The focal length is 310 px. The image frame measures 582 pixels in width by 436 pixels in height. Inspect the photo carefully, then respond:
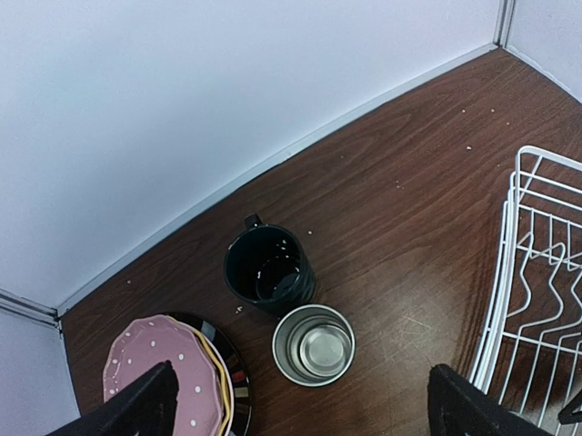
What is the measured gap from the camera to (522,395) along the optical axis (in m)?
0.252

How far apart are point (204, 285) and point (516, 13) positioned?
0.848 meters

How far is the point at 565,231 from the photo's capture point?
31.8 cm

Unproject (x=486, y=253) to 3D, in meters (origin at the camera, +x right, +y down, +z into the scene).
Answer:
(0.239, 0.034, 0.341)

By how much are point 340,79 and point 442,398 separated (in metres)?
0.476

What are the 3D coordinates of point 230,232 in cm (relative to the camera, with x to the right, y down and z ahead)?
(-10.1, 0.8, 44.6)

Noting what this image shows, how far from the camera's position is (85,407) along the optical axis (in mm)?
361

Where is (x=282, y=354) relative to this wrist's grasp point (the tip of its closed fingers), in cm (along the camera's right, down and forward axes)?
(-1.7, 7.1, 18.7)

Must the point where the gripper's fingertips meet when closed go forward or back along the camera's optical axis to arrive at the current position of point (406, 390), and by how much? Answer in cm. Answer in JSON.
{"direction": "forward", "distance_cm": 20.3}

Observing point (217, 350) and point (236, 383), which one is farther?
point (217, 350)

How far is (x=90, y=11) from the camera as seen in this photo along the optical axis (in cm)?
21.4

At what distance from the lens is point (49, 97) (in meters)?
0.251

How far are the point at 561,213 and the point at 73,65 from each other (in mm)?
656

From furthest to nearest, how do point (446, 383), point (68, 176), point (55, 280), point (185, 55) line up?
point (55, 280)
point (68, 176)
point (185, 55)
point (446, 383)

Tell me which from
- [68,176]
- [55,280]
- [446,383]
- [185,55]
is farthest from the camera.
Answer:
[55,280]

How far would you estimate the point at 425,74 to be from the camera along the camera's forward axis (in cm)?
51.3

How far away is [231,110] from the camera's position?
40.6 centimetres

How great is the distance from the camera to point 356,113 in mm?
499

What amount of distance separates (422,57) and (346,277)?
441 mm

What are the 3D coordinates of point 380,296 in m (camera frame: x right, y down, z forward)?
(0.098, 0.083, 0.353)

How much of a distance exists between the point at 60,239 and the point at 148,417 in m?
0.467

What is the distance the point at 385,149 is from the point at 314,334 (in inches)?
11.59

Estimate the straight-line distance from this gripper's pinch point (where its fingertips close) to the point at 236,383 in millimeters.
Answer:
270

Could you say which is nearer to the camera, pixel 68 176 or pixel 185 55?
pixel 185 55

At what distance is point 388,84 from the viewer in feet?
1.657

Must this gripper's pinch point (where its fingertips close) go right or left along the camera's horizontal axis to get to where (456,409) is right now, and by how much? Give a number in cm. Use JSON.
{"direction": "right", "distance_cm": 4.5}

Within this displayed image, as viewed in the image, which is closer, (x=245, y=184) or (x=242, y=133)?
(x=242, y=133)
